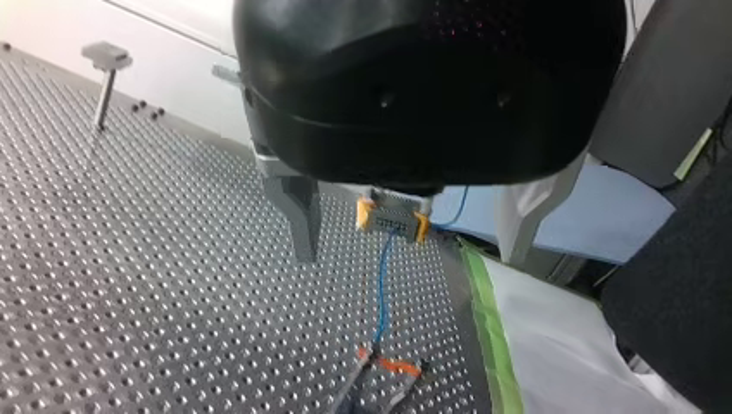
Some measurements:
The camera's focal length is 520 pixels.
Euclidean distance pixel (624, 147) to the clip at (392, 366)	1107 mm
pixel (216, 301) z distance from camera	495 mm
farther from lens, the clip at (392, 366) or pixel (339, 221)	Pixel (339, 221)
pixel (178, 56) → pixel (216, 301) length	932 mm
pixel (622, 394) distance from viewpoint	725 mm
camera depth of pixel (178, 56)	1240 mm
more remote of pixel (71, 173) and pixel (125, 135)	Pixel (125, 135)
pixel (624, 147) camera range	1365 mm
